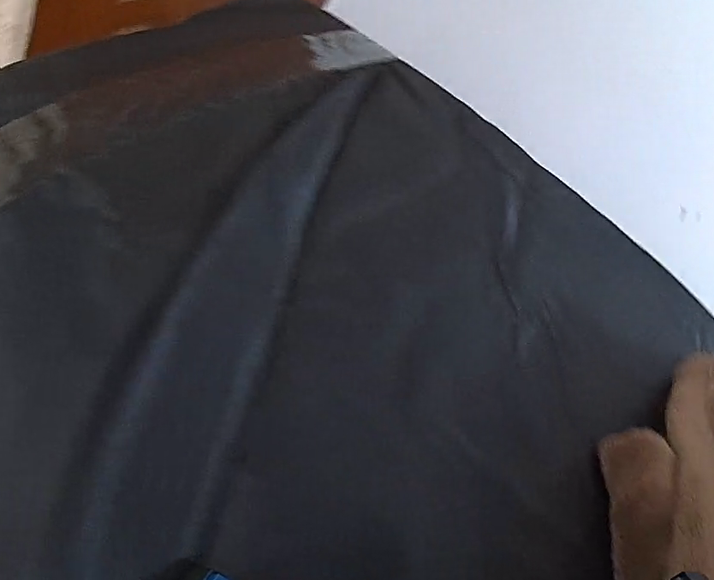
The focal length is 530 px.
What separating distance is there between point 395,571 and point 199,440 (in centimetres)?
7.1

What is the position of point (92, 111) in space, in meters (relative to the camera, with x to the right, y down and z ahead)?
(-0.144, -0.104, 0.253)

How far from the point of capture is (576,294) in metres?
0.31

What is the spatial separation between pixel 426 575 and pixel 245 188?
189 millimetres

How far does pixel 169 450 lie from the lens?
143 mm

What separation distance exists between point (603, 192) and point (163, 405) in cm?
152.4

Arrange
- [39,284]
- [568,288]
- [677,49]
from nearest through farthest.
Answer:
1. [39,284]
2. [568,288]
3. [677,49]

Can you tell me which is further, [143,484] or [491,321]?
[491,321]

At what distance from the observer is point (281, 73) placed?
360mm

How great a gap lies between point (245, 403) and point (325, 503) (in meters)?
0.04

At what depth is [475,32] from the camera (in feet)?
4.73

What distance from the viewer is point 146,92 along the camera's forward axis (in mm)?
284

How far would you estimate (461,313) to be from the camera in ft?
0.81

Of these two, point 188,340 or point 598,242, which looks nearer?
point 188,340

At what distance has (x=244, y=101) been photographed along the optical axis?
312 millimetres

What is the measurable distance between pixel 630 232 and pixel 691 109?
42.8cm

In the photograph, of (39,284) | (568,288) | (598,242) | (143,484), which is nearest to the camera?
(143,484)

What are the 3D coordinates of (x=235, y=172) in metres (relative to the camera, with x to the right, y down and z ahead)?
(-0.061, -0.060, 0.257)

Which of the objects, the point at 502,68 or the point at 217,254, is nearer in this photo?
the point at 217,254

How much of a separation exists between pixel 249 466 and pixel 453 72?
1.59m

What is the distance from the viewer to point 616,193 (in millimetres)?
1406

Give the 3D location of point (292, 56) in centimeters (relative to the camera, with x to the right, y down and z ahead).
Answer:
(-5.5, -18.5, 38.7)

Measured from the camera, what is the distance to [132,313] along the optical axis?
6.89 inches
